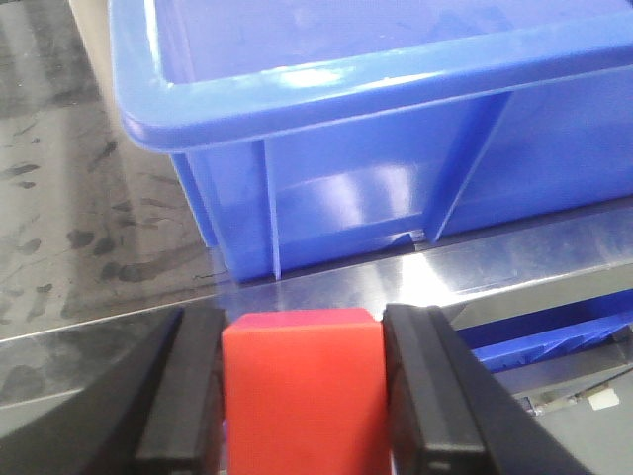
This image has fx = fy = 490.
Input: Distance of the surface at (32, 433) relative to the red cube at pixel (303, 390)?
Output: 49 mm
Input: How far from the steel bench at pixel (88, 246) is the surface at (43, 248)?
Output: 28 mm
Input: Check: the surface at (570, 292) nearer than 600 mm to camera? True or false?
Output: true
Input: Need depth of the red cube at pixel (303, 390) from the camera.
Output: 100 mm
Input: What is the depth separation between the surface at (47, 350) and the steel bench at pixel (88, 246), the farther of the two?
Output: 47 mm
